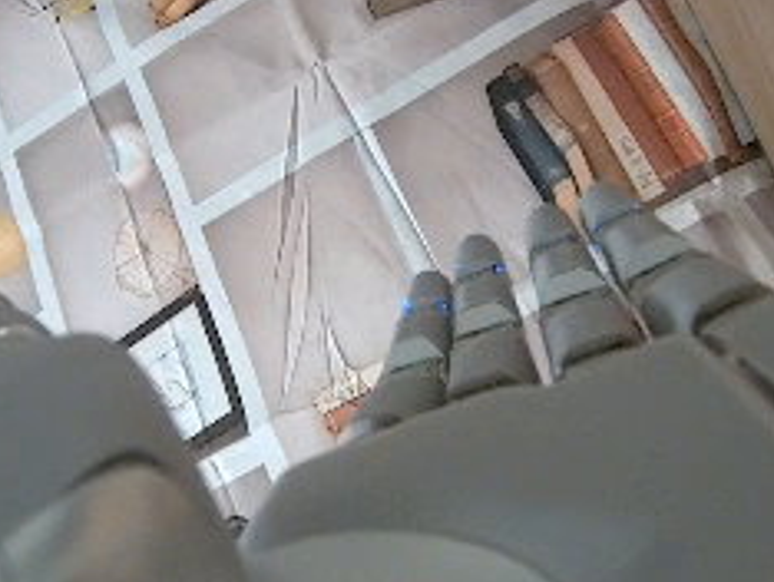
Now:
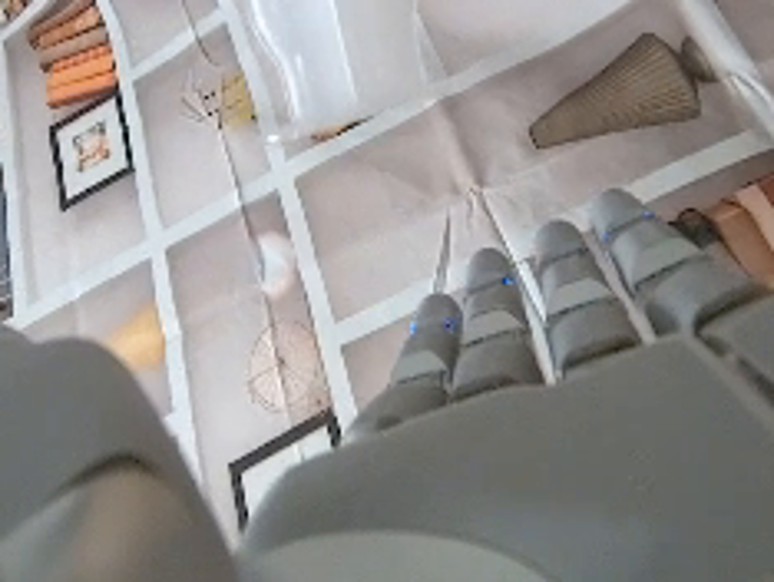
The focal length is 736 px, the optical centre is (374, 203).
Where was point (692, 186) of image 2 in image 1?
[515, 43]
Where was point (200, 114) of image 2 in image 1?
[34, 8]
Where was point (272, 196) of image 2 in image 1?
[120, 87]
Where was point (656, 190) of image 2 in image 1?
[484, 49]
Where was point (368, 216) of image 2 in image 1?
[218, 98]
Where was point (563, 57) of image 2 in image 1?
out of view
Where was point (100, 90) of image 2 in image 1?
out of view
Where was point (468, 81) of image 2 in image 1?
out of view
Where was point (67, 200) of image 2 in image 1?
out of view
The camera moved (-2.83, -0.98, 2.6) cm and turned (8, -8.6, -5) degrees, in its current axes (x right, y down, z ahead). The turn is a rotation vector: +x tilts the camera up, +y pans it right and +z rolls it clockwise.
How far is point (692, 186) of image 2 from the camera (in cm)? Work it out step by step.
Same point in image 1: (515, 43)
Lens distortion: small, but non-square pixels can throw off triangulation
Depth ≈ 50.8 cm
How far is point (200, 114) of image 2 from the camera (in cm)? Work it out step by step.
Same point in image 1: (34, 8)
Lens distortion: small, but non-square pixels can throw off triangulation
Depth ≈ 72.1 cm
